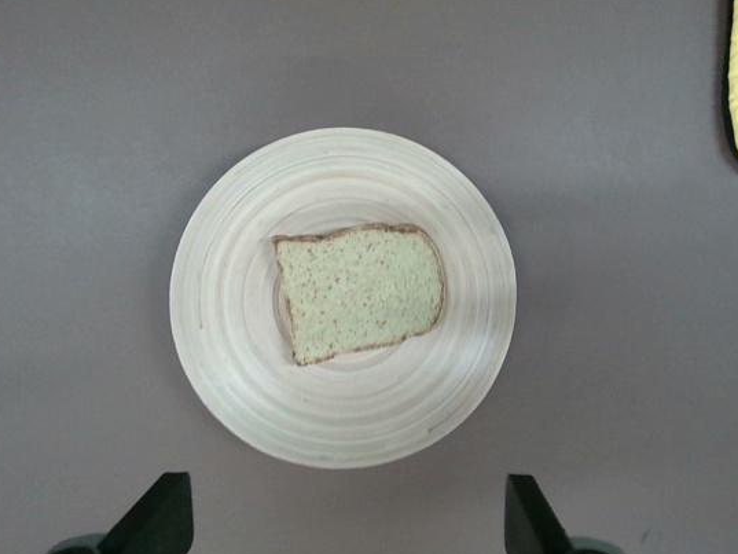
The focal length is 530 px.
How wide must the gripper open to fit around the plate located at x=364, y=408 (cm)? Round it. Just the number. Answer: 30
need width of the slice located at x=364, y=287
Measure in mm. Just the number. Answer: 140
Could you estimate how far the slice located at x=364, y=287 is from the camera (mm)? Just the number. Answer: 471
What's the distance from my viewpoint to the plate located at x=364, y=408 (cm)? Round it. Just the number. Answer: 50
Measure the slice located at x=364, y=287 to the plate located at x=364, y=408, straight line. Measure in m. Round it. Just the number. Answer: 0.12
